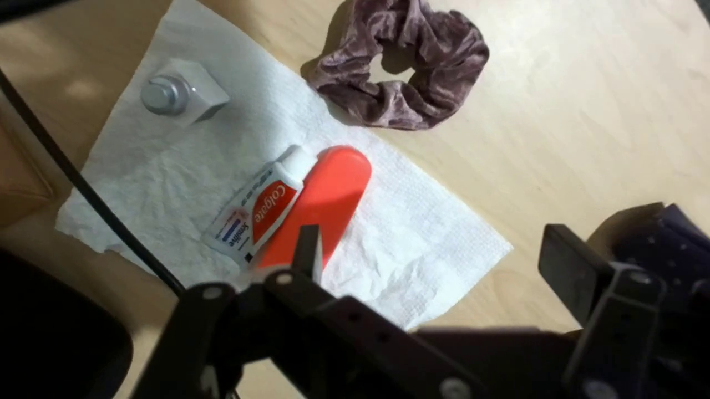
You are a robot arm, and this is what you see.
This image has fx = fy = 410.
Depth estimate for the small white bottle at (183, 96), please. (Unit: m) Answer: 0.205 meters or so.
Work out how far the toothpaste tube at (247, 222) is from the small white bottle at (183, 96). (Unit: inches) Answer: roughly 4.1 inches
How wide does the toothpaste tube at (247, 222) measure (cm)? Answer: Approximately 3.4 centimeters.
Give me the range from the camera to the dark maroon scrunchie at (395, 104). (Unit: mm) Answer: Depth: 259 millimeters.
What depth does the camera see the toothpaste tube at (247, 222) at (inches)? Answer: 11.2 inches from the camera.
